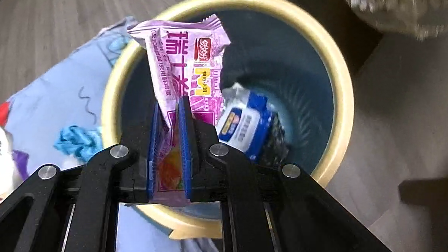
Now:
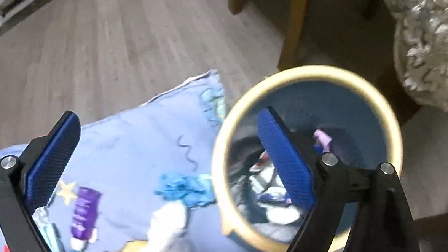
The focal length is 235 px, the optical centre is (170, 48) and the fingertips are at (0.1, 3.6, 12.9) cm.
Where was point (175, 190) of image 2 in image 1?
[68, 144]
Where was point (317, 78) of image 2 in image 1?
[226, 5]
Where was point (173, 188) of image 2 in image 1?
[67, 141]
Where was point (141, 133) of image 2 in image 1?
[56, 90]
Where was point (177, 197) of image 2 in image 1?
[71, 151]
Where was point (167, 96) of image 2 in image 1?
[79, 50]
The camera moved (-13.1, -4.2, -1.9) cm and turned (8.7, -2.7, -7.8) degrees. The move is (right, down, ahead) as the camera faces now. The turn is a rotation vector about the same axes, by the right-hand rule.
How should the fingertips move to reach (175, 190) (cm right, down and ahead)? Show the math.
Match in image 1: (68, 144)
Lens distortion: too large to triangulate
Depth ≈ 24.9 cm
Right of the camera ≈ 0.7 cm
Down from the camera ≈ 17.5 cm
From the fingertips = (right, down, depth) − fingertips = (0.7, 17.5, 24.9) − (0.1, 3.6, 12.9) = (0.6, 13.9, 12.0) cm
Would the fingertips close on that exact spot? no
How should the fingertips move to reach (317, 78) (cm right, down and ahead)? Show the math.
Match in image 1: (226, 5)
Lens distortion: too large to triangulate
Depth ≈ 29.0 cm
Right of the camera ≈ 21.4 cm
Down from the camera ≈ 4.4 cm
From the fingertips = (right, down, depth) − fingertips = (21.4, 4.4, 29.0) − (0.1, 3.6, 12.9) = (21.3, 0.8, 16.1) cm
Would the fingertips close on that exact spot? no
